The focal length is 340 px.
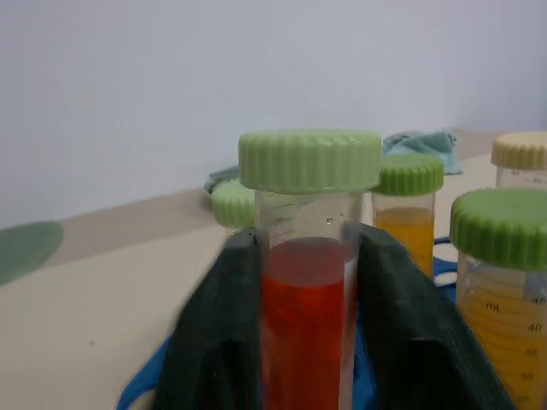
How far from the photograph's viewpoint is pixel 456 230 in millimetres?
99

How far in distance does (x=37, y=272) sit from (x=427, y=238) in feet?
1.29

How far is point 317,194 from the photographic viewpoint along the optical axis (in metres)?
0.08

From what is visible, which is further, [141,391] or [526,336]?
[141,391]

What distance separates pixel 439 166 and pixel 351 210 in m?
0.08

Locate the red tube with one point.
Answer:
(306,281)

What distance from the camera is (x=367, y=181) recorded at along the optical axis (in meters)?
0.08

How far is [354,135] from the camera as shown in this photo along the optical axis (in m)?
0.08

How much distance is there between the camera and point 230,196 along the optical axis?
0.445ft

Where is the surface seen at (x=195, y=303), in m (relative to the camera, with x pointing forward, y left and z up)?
(0.072, 0.017, -0.021)

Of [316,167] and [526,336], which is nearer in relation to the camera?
[316,167]

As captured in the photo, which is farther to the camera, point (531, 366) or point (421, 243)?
point (421, 243)

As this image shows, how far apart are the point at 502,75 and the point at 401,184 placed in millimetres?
905

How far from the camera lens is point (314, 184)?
0.244 ft

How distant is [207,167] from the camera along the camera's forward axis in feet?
1.94

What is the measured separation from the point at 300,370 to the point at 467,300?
59 mm

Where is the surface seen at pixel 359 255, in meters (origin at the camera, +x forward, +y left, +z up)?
(0.092, -0.024, -0.013)

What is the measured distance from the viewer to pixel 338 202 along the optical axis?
0.272ft
